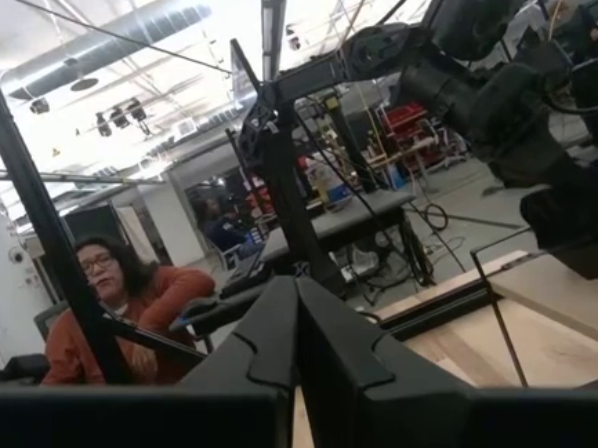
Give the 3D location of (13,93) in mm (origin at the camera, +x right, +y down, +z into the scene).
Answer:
(-2226, -1024, 3257)

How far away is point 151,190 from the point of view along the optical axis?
434.3 centimetres

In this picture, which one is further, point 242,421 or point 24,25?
point 24,25

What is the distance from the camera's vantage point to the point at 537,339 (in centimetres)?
62.8

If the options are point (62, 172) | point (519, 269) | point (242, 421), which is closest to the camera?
point (242, 421)

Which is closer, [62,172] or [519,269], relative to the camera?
[519,269]

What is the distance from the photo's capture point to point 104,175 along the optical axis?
423.2 centimetres

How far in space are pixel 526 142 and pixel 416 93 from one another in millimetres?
117

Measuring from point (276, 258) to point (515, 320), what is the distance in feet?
2.34

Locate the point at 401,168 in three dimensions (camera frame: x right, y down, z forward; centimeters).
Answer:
(98.8, -54.4, 452.2)

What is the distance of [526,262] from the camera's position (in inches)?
18.75

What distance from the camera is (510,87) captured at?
411 mm

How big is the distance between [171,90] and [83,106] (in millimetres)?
868

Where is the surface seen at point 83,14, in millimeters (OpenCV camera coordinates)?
(-1587, -1549, 3128)

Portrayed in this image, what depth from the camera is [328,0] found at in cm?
423.4

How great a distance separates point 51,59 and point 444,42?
11.866 feet

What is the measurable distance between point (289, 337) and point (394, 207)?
1.32 m

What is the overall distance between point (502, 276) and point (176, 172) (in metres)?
4.21

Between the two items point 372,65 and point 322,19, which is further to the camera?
point 322,19

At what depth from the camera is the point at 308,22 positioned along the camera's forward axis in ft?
13.99

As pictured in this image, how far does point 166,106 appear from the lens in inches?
170.61

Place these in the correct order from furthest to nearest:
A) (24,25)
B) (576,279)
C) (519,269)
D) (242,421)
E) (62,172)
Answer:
(62,172), (24,25), (519,269), (576,279), (242,421)

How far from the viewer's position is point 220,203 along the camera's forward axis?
4.46 metres
